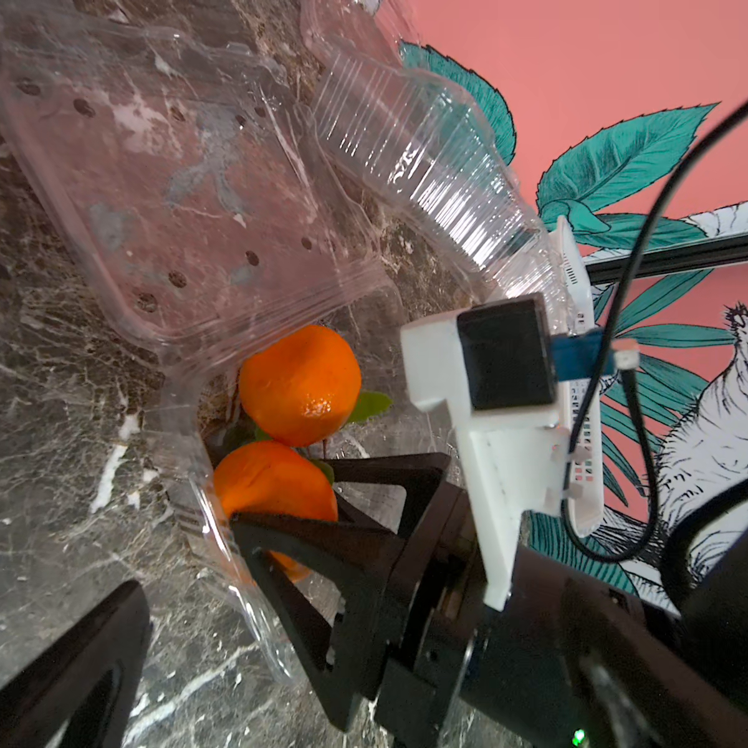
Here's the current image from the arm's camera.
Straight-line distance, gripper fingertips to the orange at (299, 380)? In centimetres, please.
10.1

